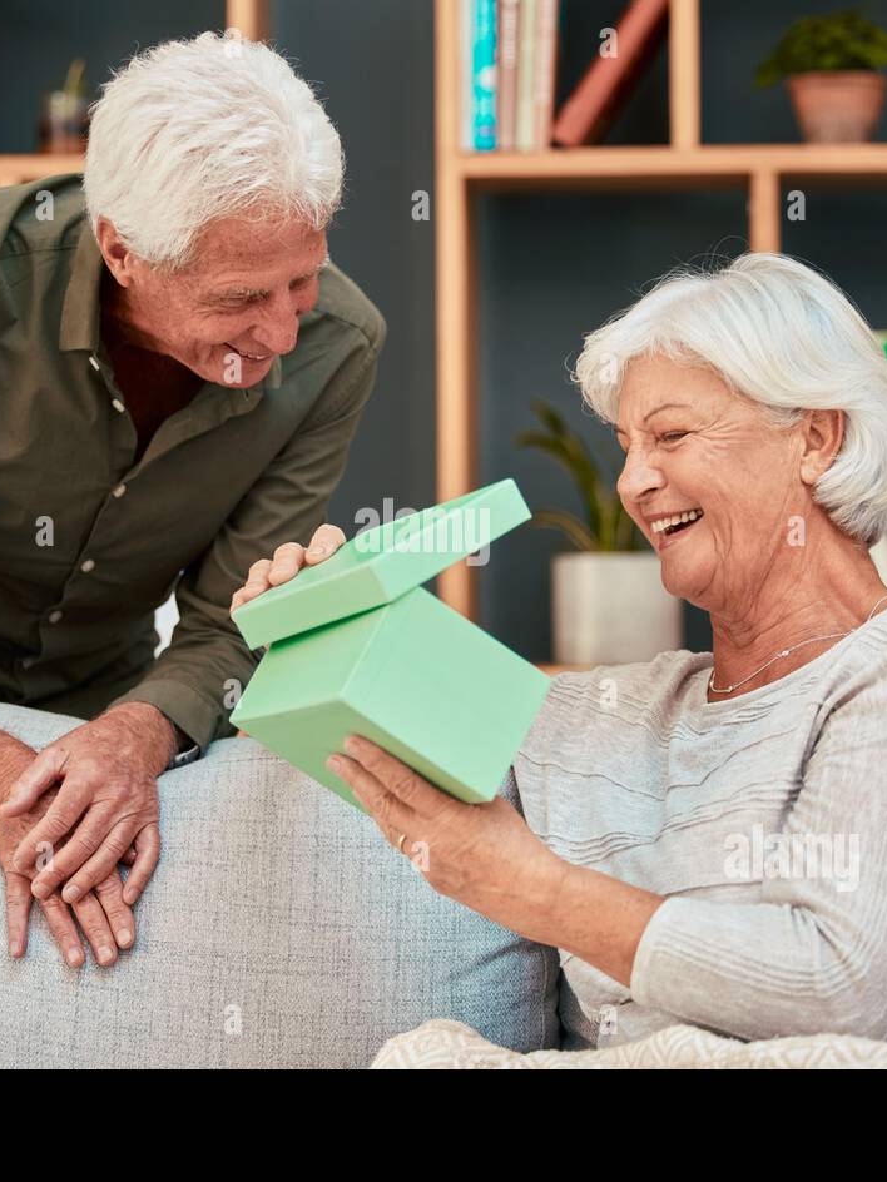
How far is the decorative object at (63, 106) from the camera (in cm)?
299.4
